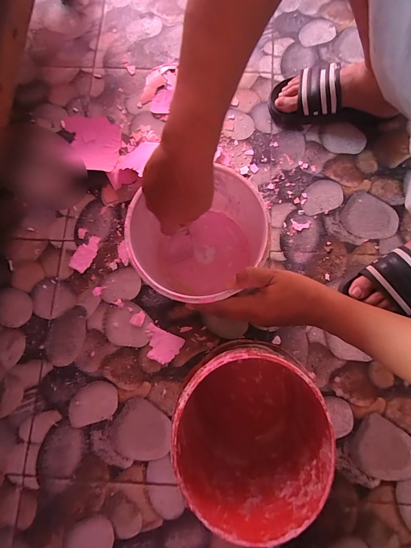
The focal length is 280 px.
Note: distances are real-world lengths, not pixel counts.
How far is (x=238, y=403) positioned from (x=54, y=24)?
923mm

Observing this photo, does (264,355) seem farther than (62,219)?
No

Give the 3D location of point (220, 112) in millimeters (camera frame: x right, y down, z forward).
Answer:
(14, -150, 243)

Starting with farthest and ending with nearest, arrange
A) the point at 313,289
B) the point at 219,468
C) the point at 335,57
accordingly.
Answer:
the point at 335,57, the point at 219,468, the point at 313,289

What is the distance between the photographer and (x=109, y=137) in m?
0.565

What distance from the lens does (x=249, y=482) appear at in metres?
0.383

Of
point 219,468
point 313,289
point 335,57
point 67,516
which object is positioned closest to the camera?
point 313,289

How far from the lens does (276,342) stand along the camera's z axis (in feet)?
1.610

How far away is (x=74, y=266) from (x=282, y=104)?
1.696ft

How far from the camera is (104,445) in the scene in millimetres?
497

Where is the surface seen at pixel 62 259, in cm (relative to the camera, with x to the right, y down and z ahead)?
(-27.0, -3.1, 54.2)

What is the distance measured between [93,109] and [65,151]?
0.376 feet

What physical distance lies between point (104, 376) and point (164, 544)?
0.271 m

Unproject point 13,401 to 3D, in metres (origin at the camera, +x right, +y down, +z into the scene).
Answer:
(-0.333, 0.218, 0.520)

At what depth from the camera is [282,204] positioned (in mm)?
524

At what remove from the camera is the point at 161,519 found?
1.560 ft

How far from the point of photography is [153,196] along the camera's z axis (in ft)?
0.981

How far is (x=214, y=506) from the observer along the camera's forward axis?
0.322 m

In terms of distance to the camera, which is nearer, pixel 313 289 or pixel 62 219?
pixel 313 289

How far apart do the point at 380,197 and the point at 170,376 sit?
519mm

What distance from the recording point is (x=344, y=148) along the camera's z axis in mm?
529

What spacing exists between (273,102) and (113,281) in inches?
18.77

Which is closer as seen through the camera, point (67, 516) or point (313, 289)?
point (313, 289)
